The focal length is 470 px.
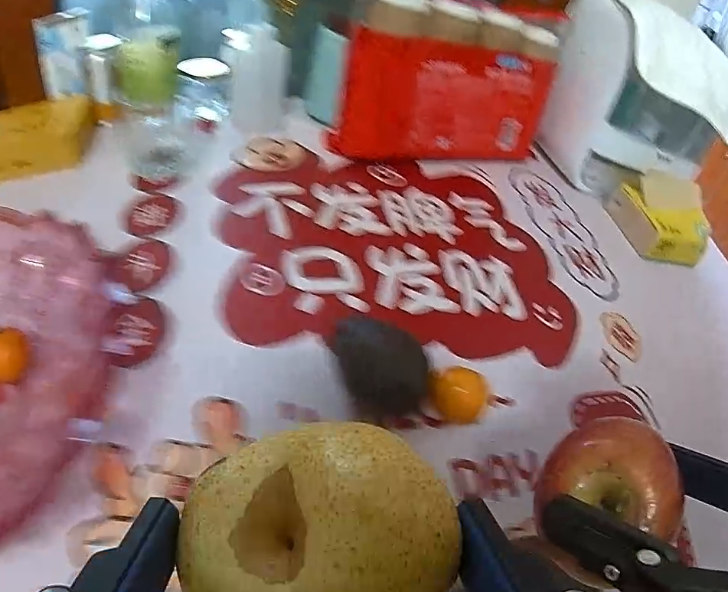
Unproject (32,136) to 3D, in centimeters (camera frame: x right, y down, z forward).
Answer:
(-33.8, -19.0, 39.2)

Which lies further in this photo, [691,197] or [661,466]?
[691,197]

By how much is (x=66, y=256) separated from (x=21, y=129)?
0.888 feet

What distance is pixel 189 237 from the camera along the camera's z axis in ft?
1.265

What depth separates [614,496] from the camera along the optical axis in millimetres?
136

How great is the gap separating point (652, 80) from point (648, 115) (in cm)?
8.8

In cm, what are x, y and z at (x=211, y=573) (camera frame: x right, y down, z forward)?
(-3.1, 5.7, 8.2)

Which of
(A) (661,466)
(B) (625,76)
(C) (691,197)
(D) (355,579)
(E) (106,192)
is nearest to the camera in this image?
(D) (355,579)

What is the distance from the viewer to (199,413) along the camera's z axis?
10.99 inches

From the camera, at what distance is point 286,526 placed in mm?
90

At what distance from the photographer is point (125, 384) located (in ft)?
0.919

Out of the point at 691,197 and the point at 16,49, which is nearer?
the point at 16,49

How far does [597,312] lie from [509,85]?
0.278m

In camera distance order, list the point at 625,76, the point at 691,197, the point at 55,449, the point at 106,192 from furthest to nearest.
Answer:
1. the point at 691,197
2. the point at 625,76
3. the point at 106,192
4. the point at 55,449

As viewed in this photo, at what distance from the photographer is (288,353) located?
32.5cm

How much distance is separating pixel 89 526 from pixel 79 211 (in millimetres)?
300

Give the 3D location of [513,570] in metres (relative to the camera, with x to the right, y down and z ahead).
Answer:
(0.031, 0.052, 0.078)

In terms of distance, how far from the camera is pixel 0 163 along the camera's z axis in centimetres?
39.0

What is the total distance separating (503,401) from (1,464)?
0.355 m

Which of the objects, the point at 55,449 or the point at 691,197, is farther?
the point at 691,197

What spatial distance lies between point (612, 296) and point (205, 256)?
0.408m

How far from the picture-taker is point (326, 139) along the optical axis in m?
0.539

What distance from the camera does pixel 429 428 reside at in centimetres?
30.7
